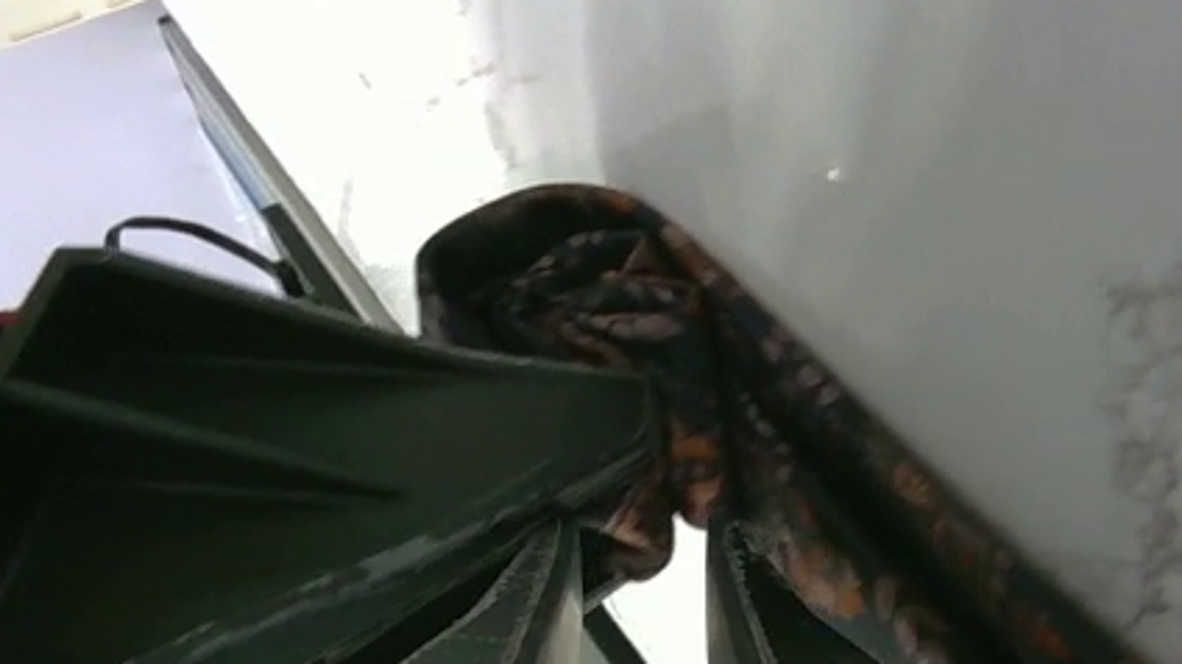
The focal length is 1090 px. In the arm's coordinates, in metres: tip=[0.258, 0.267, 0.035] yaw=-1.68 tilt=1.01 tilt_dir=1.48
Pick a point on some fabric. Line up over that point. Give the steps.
Fabric: at (558, 272)
Where the gripper would land: (732, 495)
Offset right in the picture ≈ -0.040 m
Offset up in the picture ≈ 0.014 m
Picture right, in the arm's axes = (cos(yaw), sin(yaw)) = (cos(-1.68), sin(-1.68)) = (-0.109, -0.994)
Picture up, in the arm's axes = (-sin(yaw), cos(yaw)) = (0.994, -0.109)
Move = offset right × picture right + offset up × picture up = -0.040 × (-0.109, -0.994) + 0.014 × (0.994, -0.109) = (0.018, 0.038) m
Goal = tip + move = (0.258, 0.267) + (0.018, 0.038) = (0.276, 0.305) m
Distance to move = √(0.018² + 0.038²) = 0.042 m
Lined up before moving (within 0.02 m)? 0.042 ≥ 0.02, so no
